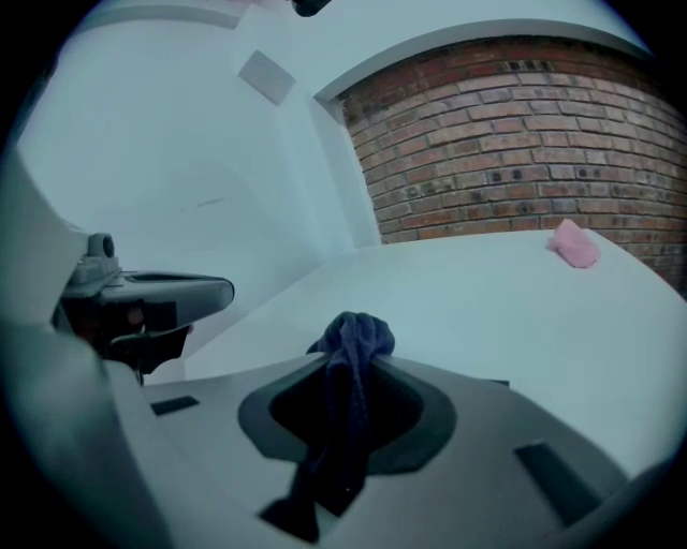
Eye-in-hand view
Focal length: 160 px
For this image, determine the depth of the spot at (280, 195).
52.5 centimeters

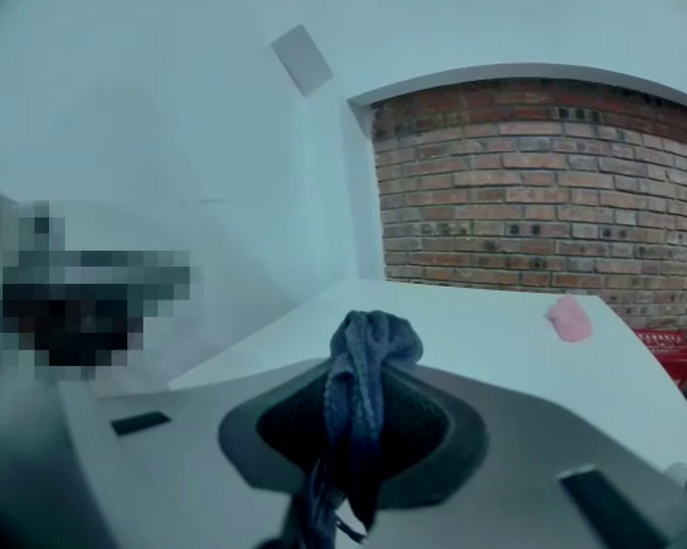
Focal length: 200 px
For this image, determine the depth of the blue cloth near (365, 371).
9.3 centimeters

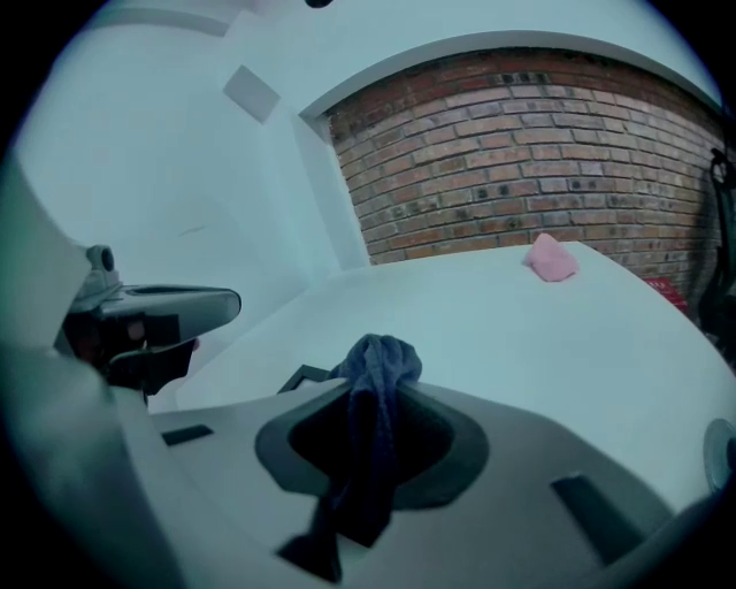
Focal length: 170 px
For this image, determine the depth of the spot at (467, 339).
17.5 centimeters

